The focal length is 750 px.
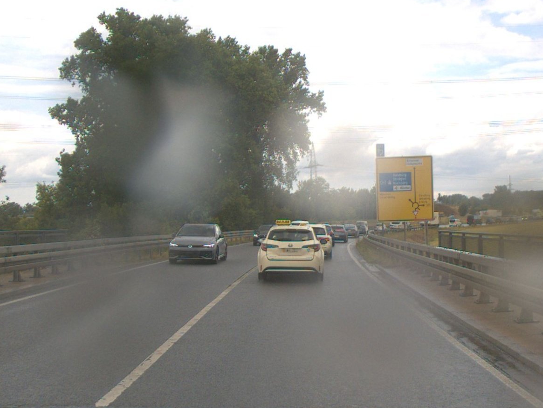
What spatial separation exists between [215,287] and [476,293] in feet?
20.4

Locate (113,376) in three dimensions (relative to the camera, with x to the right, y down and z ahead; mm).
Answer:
(-1584, 1646, 7618)

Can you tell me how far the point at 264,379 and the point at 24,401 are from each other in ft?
7.39

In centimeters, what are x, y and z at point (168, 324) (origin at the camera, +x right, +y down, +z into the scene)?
(-160, 177, 1171)

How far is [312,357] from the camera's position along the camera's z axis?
28.9ft

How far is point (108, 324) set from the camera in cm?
1154

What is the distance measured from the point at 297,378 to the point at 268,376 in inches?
12.3

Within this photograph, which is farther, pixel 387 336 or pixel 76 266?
pixel 76 266

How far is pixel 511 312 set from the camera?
12109 mm

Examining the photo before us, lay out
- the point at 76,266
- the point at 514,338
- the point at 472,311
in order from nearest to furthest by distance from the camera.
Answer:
the point at 514,338 < the point at 472,311 < the point at 76,266

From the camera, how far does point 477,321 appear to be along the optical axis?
37.0 feet

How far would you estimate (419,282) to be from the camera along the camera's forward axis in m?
18.6

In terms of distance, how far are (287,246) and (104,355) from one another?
1058 centimetres

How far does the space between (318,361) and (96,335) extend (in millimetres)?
3464

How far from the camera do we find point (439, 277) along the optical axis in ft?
62.2

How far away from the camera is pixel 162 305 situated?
46.1ft

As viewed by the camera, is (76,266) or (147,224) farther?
(147,224)

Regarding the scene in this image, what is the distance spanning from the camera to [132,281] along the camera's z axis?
65.3 ft

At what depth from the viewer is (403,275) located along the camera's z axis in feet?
70.8

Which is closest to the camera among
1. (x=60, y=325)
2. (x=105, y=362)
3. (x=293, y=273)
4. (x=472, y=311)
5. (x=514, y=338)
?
(x=105, y=362)

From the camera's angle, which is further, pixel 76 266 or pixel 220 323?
pixel 76 266

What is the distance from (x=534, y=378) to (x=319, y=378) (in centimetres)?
217

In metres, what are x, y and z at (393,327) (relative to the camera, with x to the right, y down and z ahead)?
(1.86, 1.81, 11.42)
